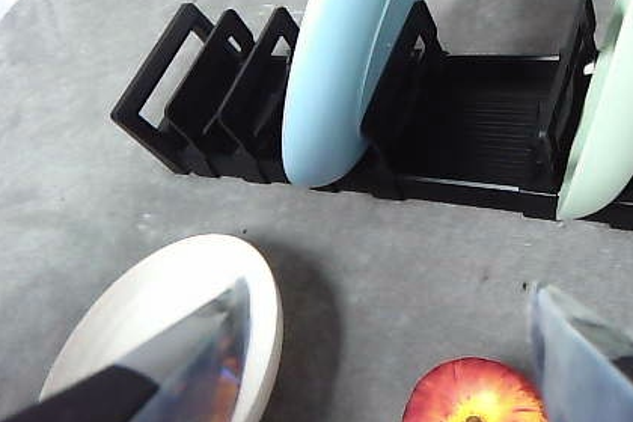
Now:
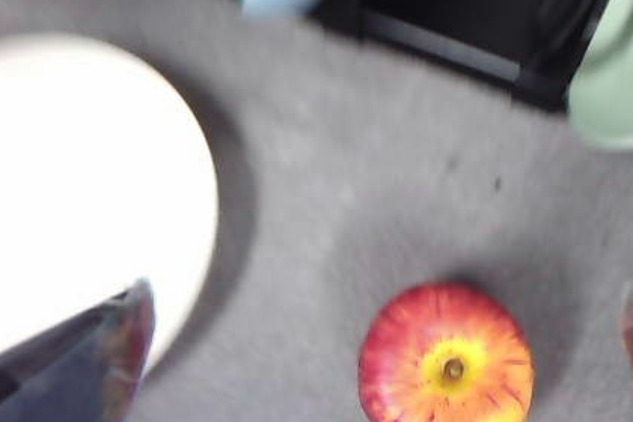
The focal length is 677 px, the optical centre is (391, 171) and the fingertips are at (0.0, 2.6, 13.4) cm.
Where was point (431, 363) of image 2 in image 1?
out of view
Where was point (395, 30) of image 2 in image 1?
[424, 186]
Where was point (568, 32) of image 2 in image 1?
[552, 149]
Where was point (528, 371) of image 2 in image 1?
[537, 417]
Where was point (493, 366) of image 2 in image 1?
[505, 416]
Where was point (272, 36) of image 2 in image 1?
[336, 211]
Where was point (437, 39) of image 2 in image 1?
[455, 184]
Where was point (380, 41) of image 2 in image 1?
[417, 198]
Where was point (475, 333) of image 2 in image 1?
[487, 391]
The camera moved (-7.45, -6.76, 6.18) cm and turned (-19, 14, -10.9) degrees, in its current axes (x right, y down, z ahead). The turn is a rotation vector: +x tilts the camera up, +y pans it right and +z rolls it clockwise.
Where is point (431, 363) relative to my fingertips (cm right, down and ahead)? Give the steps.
Match in image 1: out of view, so can't triangulate
Estimated depth ≈ 25.4 cm
Right of the camera = (x - centre x) × depth / focal length = (431 - 391) × 25.4 / 677 = 1.5 cm
Down from the camera = (y - centre y) × depth / focal length = (363 - 171) × 25.4 / 677 = 7.2 cm
From the fingertips = (right, down, depth) - fingertips = (1.5, 7.2, 25.4) - (0.0, 2.6, 13.4) = (1.5, 4.6, 12.0) cm
If I closed now, would that point be between the fingertips? no
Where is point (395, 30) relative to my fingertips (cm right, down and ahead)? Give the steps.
Match in image 1: (424, 186)
Lens distortion: small
Without the rotation = (424, 186) rotated by (19, -14, 10.9) degrees = (273, -57)
Disparity in x = 273 - 395 = -122 px
Pixels from centre = 273 - 391 = -118 px
Depth = (focal length × move right - pixels from centre × move ahead) / disparity = (677 × (-7.45) - (-118) × 6.18) / (-122) = (-5043.65 - (-729.24)) / (-122) = -4314.41 / (-122) = 35.4 cm
Right of the camera = (x - centre x) × depth / focal length = (395 - 391) × 35.4 / 677 = 0.2 cm
Down from the camera = (y - centre y) × depth / focal length = (30 - 171) × 35.4 / 677 = -7.4 cm
From the fingertips = (right, down, depth) - fingertips = (0.2, -7.4, 35.4) - (0.0, 2.6, 13.4) = (0.2, -10.0, 22.0) cm
If I closed now, would that point be between the fingertips? no
